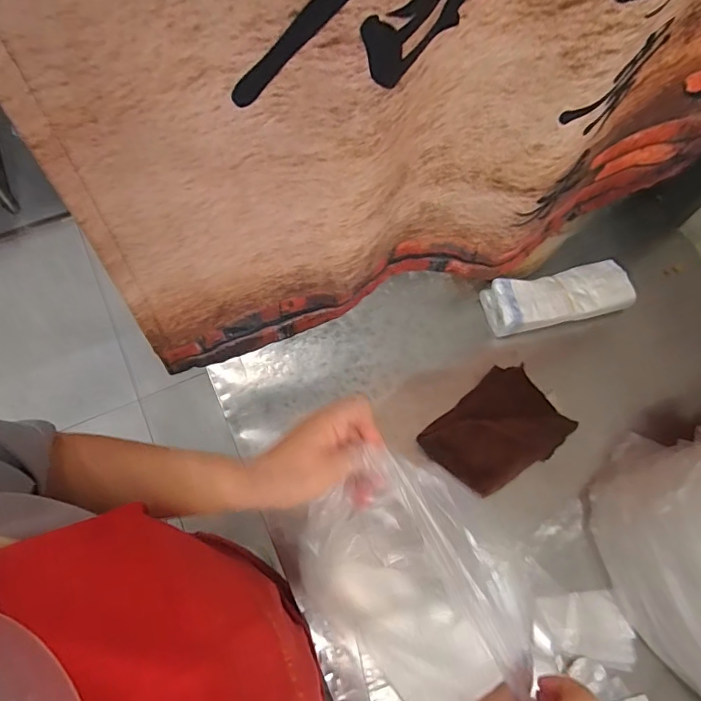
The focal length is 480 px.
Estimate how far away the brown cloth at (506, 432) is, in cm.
64.3
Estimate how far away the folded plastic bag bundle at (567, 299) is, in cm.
72.1
